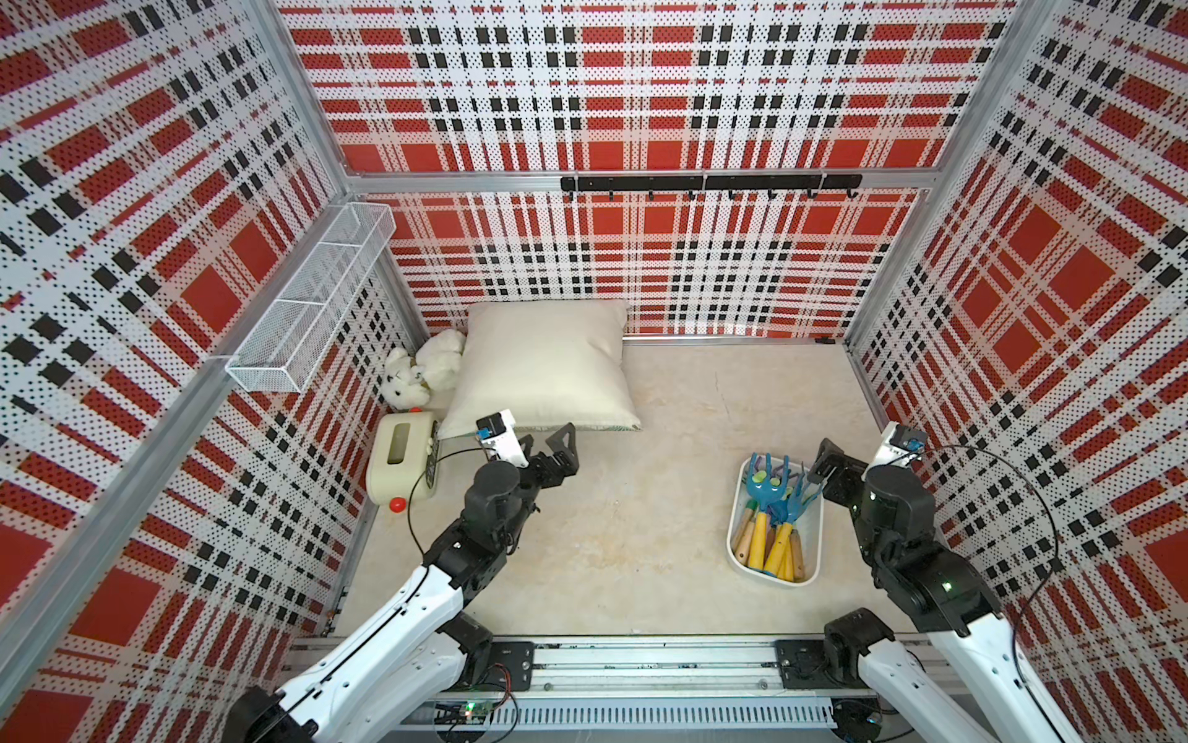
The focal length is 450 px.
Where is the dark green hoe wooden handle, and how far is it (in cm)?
(799, 573), 82.8 cm
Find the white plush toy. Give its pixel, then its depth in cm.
(409, 381), 105.0 cm
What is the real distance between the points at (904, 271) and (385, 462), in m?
1.214
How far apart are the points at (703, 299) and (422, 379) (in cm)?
73.7
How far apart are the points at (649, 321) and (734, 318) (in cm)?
23.4
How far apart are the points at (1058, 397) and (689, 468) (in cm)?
62.6
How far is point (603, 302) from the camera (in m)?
1.187
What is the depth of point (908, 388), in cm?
105.1
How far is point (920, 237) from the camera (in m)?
0.995
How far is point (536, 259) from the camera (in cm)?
109.8
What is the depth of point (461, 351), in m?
1.069
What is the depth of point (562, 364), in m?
1.028
